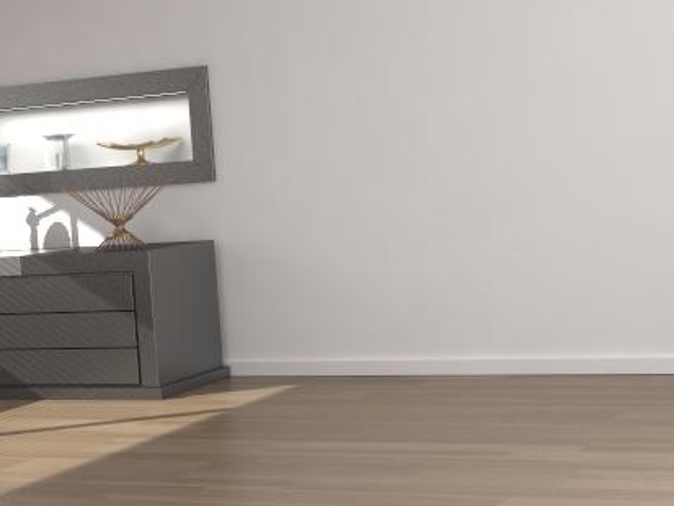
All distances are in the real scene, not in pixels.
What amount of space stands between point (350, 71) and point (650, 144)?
1.32 metres

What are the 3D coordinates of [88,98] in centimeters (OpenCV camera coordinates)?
(-113, -71, 665)

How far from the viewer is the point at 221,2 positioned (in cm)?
631

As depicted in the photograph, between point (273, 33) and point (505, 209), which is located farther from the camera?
point (273, 33)

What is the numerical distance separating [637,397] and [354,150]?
5.50 feet

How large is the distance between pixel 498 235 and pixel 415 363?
0.65 meters

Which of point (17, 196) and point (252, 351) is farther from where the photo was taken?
point (17, 196)

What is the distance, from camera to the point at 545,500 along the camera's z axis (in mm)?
3763

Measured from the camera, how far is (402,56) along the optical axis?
19.5ft

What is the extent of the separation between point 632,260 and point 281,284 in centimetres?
156

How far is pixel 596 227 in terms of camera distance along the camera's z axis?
18.5 feet

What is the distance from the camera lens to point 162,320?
236 inches

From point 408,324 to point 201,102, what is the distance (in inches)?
53.3

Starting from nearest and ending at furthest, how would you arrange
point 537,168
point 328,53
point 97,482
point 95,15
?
point 97,482, point 537,168, point 328,53, point 95,15

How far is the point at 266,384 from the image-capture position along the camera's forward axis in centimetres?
612

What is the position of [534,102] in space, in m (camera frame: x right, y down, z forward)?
(0.79, -0.60, 5.70)

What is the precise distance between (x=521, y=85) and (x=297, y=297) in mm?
1361

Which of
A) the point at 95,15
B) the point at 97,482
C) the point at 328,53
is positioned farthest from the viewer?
the point at 95,15

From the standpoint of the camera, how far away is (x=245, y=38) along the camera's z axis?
247 inches

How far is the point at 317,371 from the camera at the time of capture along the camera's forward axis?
6237 mm

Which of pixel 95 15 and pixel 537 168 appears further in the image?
pixel 95 15

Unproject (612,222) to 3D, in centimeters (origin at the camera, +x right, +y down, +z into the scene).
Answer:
(108, -12, 560)

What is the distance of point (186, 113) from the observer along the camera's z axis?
22.1 ft
